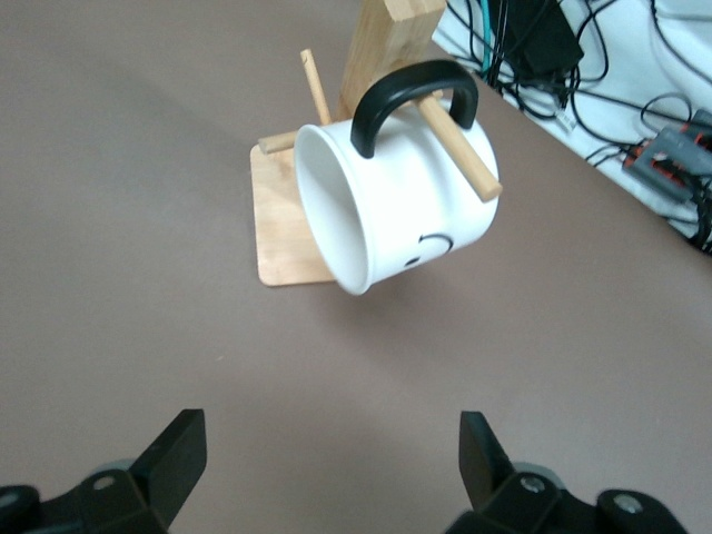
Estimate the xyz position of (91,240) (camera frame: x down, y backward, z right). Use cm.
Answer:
(-3.3, -45.4, -28.4)

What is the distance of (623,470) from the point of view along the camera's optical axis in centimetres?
52.0

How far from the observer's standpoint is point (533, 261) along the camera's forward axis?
53.7 centimetres

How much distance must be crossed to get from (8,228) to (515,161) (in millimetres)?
582

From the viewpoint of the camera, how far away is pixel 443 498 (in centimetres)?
47.9

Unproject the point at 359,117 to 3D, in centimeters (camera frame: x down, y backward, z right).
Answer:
(-6.9, -19.3, 0.0)

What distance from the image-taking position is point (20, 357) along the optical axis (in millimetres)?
427

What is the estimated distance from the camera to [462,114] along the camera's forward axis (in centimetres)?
20.7

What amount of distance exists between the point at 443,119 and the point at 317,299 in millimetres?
331

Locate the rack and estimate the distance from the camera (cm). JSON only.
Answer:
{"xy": [382, 45], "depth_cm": 18.3}

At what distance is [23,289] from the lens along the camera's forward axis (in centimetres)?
43.6

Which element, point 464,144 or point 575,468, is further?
point 575,468

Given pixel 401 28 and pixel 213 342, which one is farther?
pixel 213 342

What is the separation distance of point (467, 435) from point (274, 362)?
1.179 feet

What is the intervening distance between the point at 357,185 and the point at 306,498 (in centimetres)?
38.2

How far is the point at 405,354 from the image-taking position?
1.623ft

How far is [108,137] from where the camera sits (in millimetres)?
471

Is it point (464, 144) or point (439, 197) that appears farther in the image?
point (439, 197)
